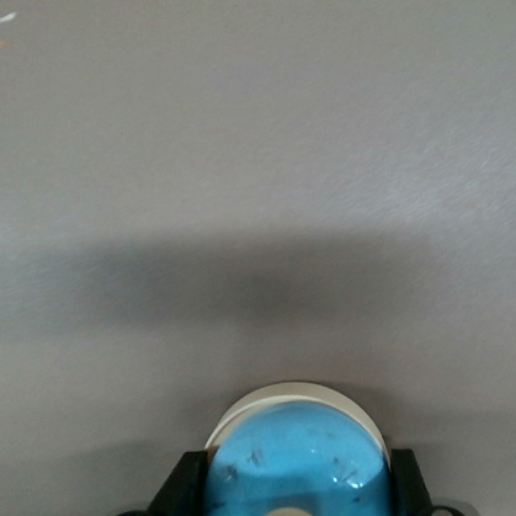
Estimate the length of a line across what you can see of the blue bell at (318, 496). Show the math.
Actual size ≈ 5.3 cm
Endpoints: (205, 496), (391, 496)
Size in pixels = 391 - 205 = 186 px
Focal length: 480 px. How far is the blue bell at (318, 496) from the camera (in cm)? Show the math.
Depth = focal length * actual size / size in pixels = 480 * 5.3 / 186 = 13.7 cm
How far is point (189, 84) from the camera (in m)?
0.153
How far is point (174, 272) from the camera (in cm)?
16.0
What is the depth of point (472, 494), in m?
0.165
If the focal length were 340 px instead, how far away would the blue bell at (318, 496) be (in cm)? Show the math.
Depth = focal length * actual size / size in pixels = 340 * 5.3 / 186 = 9.7 cm
